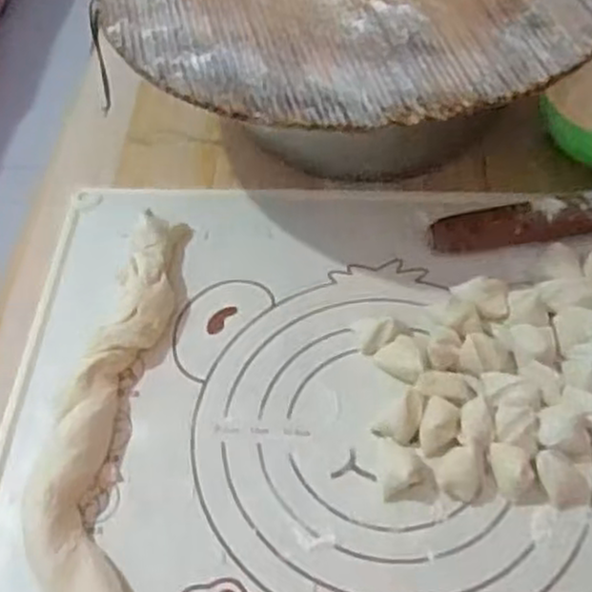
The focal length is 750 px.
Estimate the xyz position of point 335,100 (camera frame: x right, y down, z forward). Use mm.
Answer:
(23, -116, 446)

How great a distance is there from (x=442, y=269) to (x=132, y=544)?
27.4 cm

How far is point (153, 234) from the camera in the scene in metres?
0.532

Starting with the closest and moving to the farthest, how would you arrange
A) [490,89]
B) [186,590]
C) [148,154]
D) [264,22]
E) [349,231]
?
[186,590]
[490,89]
[264,22]
[349,231]
[148,154]

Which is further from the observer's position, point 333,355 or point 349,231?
point 349,231

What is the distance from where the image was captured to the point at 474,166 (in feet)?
1.926

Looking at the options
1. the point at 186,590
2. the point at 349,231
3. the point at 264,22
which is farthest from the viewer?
the point at 349,231

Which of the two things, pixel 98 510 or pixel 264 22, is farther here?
pixel 264 22

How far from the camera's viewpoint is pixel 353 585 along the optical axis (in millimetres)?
401

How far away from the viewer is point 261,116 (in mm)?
441

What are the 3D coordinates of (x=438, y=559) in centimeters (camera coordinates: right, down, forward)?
(7.6, 14.2, 40.9)

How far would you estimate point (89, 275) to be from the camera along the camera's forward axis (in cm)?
53.2

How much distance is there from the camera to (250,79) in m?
0.461

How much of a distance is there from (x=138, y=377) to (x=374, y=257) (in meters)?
0.186

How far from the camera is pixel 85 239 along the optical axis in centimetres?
55.4

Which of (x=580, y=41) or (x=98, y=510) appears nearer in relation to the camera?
(x=98, y=510)

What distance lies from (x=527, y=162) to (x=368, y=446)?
267 mm

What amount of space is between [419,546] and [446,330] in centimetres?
13.9

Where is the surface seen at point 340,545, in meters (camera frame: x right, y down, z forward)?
(0.024, 0.137, 0.414)

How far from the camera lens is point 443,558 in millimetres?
409

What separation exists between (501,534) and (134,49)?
37.1 cm

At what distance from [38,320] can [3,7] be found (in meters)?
1.351

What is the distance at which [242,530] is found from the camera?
41.9 centimetres
